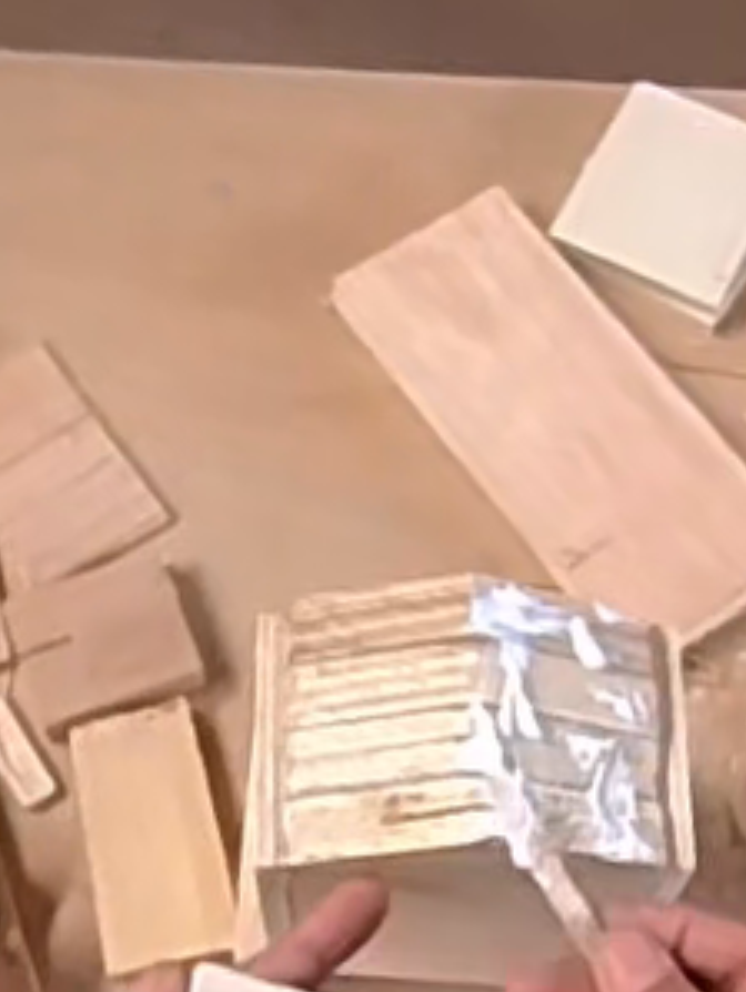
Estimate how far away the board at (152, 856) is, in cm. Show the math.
Opposite edges: (126, 712), (179, 963)
True size ≈ 8.9 cm
Apparent size = √((179 − 126)² + (963 − 712)²) = 257 px
Focal length ≈ 1850 px
Depth = focal length × true size ÷ apparent size = 1850 × 8.9 ÷ 257 = 64.1 cm
